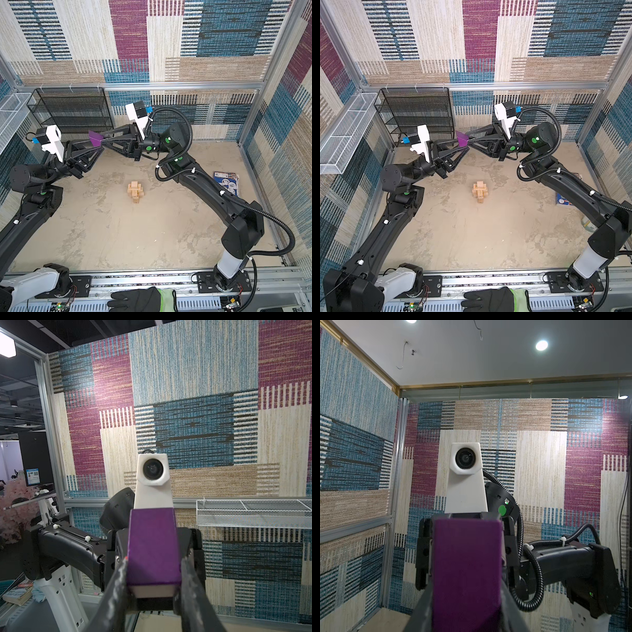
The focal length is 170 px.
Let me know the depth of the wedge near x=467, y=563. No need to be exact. 7 centimeters
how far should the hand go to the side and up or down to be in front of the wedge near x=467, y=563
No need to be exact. 0 centimeters to the right, then 2 centimeters up
